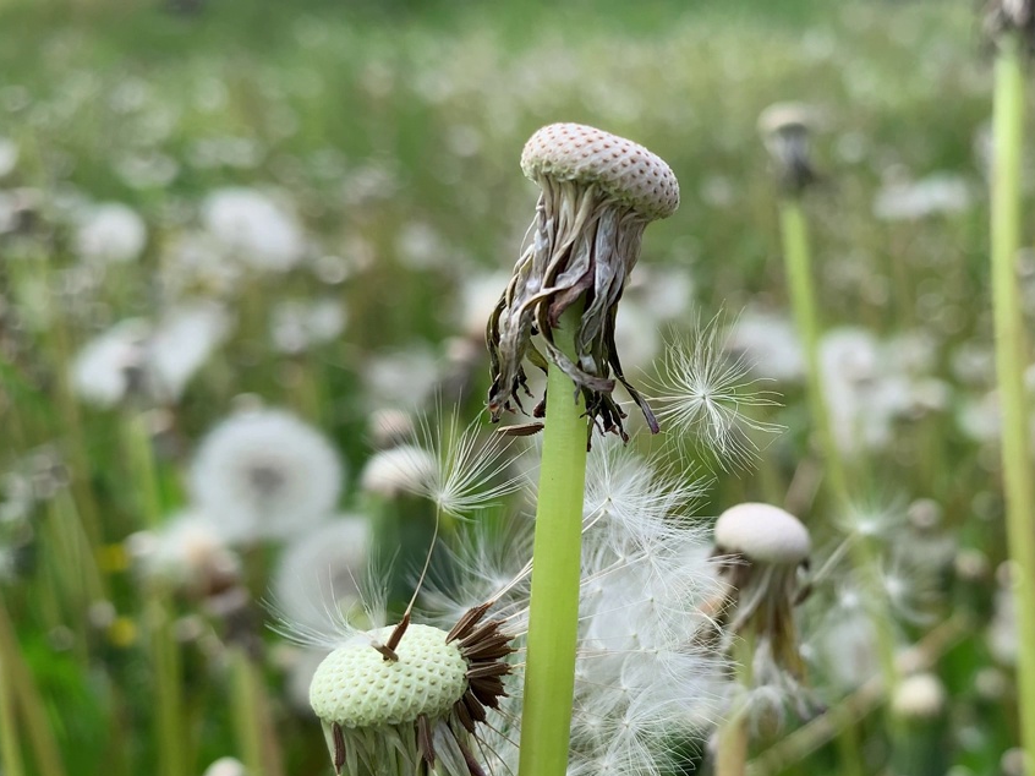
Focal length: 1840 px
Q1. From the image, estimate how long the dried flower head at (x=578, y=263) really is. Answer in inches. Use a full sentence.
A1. Physically, the dried flower head at (x=578, y=263) is about 1.3 in in length.

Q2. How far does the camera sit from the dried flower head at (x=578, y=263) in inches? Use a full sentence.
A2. The dried flower head at (x=578, y=263) lies at roughly 8.1 in from the camera.

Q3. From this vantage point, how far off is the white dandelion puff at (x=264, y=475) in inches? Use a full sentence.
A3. Seen from the camera, the white dandelion puff at (x=264, y=475) lies at a depth of 20.1 in.

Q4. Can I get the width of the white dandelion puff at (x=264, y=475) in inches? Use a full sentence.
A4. The width across the white dandelion puff at (x=264, y=475) works out to 1.7 in.

